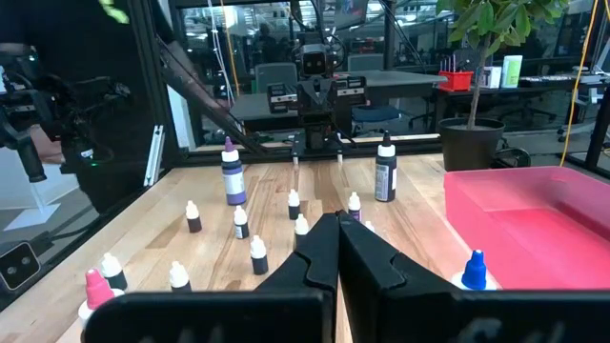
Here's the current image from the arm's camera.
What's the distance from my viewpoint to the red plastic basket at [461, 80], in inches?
94.8 in

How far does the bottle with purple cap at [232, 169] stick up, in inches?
3.8 in

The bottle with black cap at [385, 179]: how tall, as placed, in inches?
3.8 in

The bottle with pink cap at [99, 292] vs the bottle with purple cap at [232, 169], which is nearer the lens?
the bottle with pink cap

